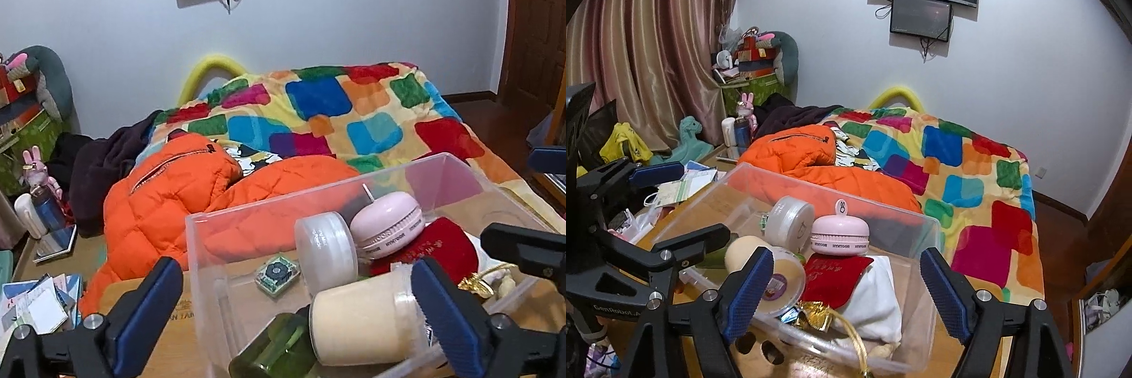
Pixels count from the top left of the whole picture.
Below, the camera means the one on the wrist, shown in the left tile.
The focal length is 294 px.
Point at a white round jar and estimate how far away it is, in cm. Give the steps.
Pixel: (326, 246)
Edges: (298, 261), (354, 244)
Apparent size = √((354 - 298)² + (261 - 244)²) = 59 px
Physical size ≈ 4.3 cm
Distance from the camera = focal length · physical size / apparent size = 294 · 4.3 / 59 = 21.4 cm
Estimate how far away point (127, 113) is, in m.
1.502
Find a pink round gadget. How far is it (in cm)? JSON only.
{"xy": [386, 223], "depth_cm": 21.4}
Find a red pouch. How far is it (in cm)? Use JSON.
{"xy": [436, 246], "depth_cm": 18.9}
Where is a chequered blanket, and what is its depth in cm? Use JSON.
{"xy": [346, 117], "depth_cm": 75.2}
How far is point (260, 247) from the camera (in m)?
0.246
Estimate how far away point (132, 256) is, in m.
0.313
